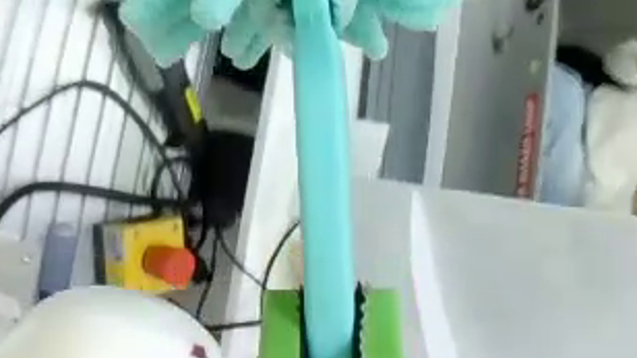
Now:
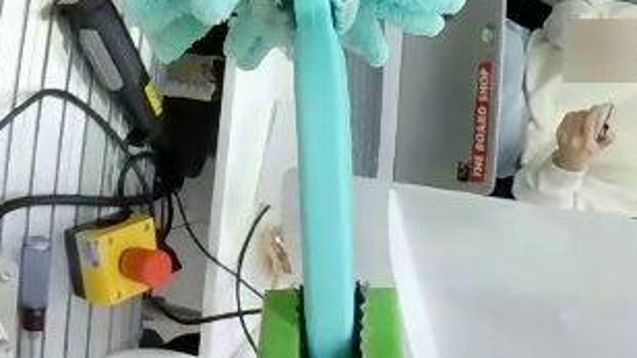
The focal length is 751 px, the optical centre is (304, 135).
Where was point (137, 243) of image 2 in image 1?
[163, 241]
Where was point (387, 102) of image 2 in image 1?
[436, 135]
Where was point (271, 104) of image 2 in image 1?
hidden
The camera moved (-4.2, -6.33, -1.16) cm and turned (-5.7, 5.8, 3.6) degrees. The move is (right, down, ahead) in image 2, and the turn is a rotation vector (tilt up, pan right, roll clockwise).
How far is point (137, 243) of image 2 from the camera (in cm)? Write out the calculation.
Same point in image 1: (163, 241)
Lens distortion: small
Corrected for the turn = (163, 241) rotated by (5.7, -5.8, -3.6) degrees = (89, 178)
Disparity in y = 178 − 243 = -65 px
Pixels from centre = 178 − 135 = 43 px
Depth = (focal length × move down − pixels from centre × move ahead) / disparity = (751 × (-6.33) − 43 × (-1.16)) / (-65) = (-4753.83 − (-49.88)) / (-65) = -4703.95 / (-65) = 72.4 cm
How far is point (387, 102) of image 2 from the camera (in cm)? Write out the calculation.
Same point in image 1: (436, 135)
Lens distortion: small
Corrected for the turn = (436, 135) rotated by (5.7, -5.8, -3.6) degrees = (357, 55)
Disparity in y = 55 − 102 = -47 px
Pixels from centre = 55 − 135 = -80 px
Depth = (focal length × move down − pixels from centre × move ahead) / disparity = (751 × (-6.33) − (-80) × (-1.16)) / (-47) = (-4753.83 − 92.8) / (-47) = -4846.63 / (-47) = 103.1 cm
